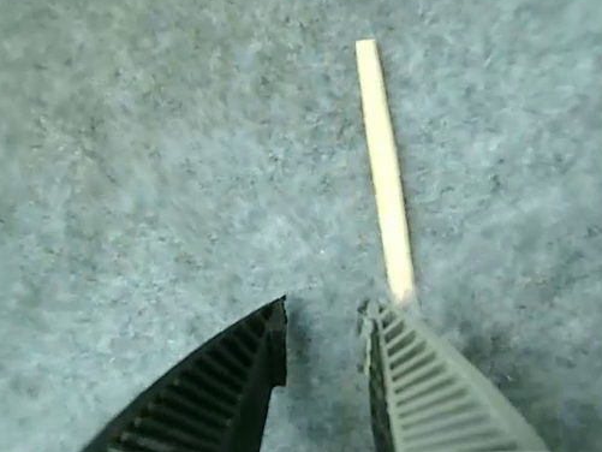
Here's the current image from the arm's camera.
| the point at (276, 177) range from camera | 0.112 m |
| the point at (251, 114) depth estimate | 0.109 m |
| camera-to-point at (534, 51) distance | 0.100 m |
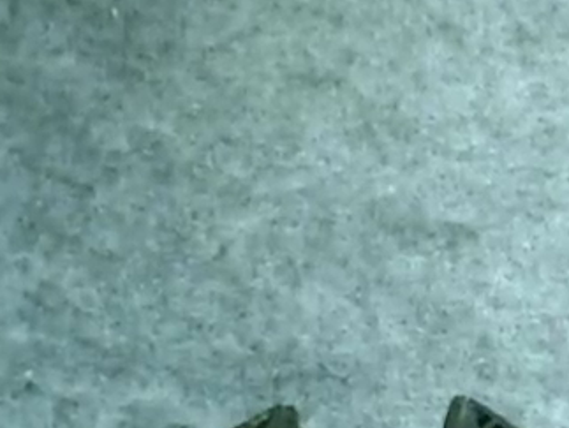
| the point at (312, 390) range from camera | 0.140 m |
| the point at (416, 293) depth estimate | 0.144 m |
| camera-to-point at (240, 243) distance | 0.145 m |
